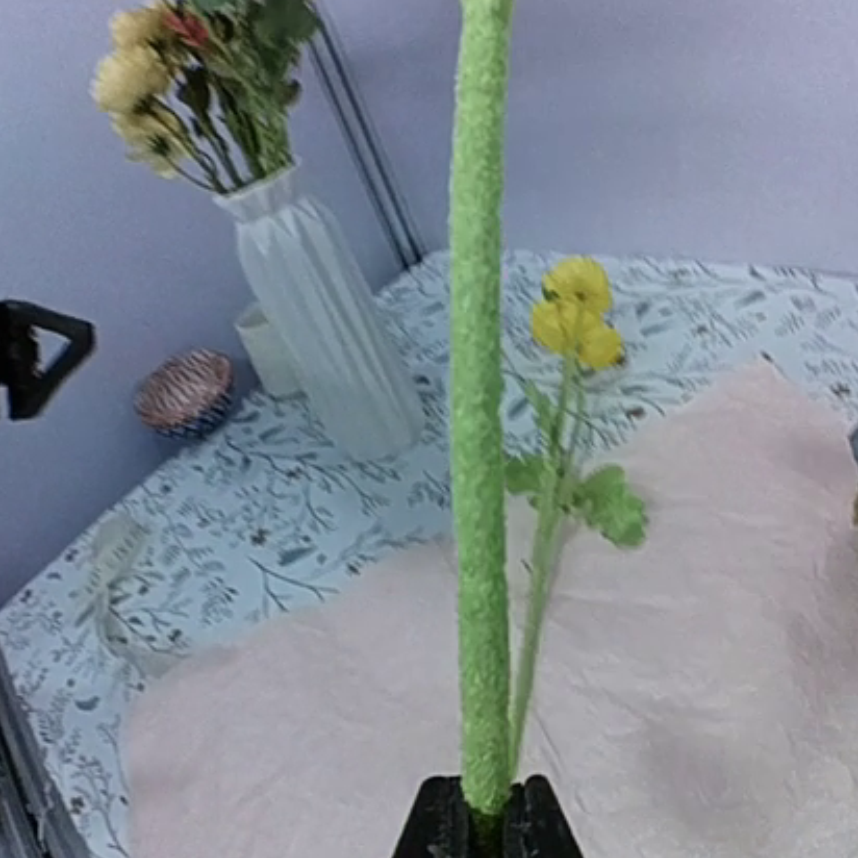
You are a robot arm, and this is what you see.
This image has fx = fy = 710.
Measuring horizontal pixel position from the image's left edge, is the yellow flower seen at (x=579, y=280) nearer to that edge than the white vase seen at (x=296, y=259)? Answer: no
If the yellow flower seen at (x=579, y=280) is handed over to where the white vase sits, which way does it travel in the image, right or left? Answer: left
